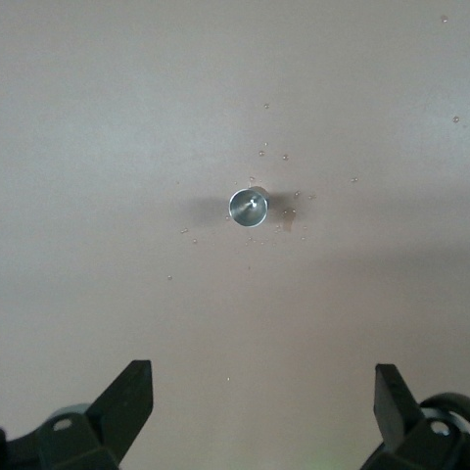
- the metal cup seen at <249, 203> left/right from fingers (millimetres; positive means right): -40
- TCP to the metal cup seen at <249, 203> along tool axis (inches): 13.2
